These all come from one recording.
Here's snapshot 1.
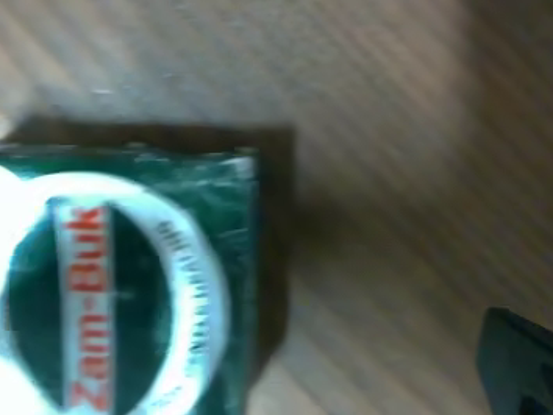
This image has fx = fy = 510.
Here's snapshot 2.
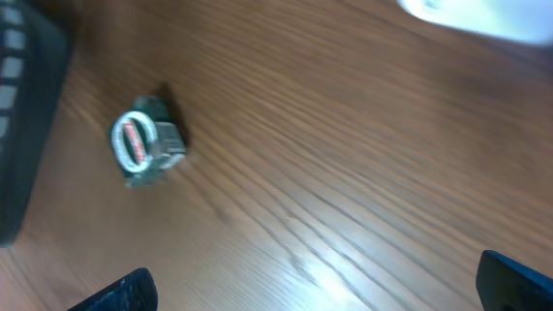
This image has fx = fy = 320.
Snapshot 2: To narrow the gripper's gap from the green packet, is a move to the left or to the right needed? Left.
